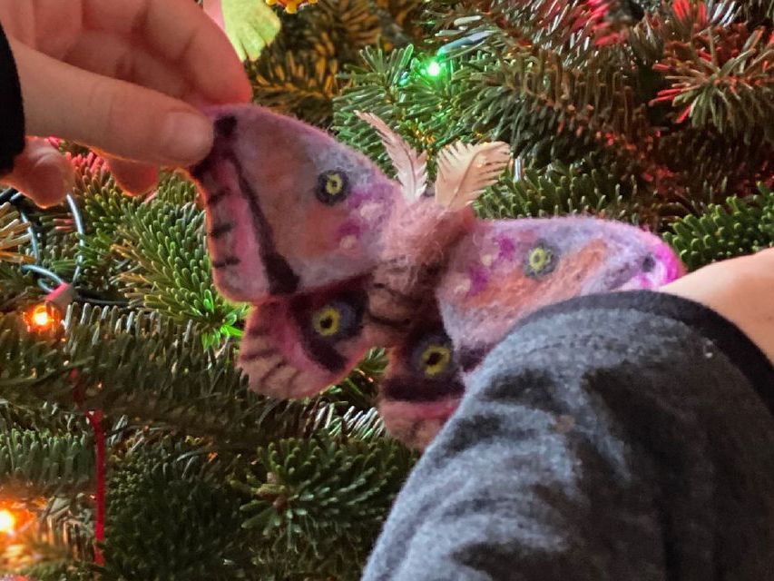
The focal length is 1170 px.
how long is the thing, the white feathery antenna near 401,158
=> 2.9 centimeters
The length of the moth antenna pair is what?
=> 4.7 centimeters
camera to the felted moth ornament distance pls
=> 34.5 centimeters
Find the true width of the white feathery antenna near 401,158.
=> 1.1 centimeters
